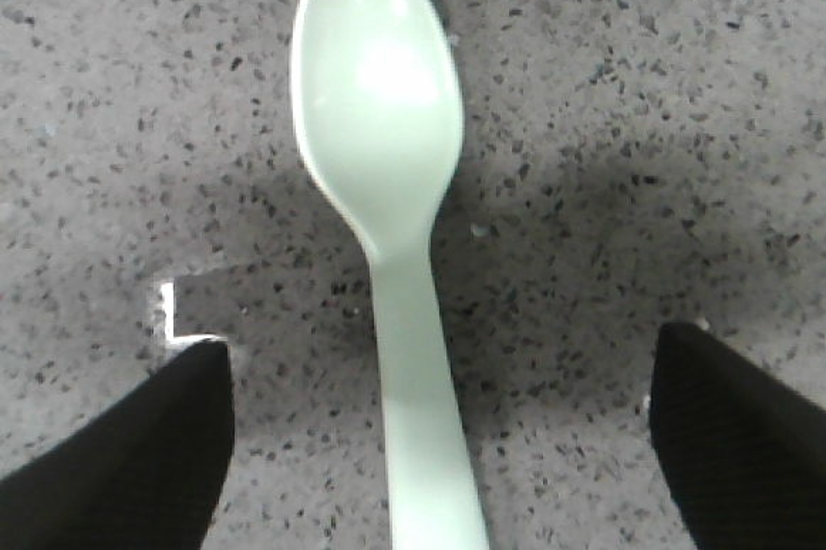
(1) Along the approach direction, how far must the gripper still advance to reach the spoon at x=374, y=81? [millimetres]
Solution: Approximately 33 millimetres
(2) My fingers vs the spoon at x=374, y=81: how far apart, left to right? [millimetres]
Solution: Left 12 millimetres
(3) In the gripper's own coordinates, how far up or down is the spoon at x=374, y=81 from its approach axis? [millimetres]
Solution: Up 44 millimetres
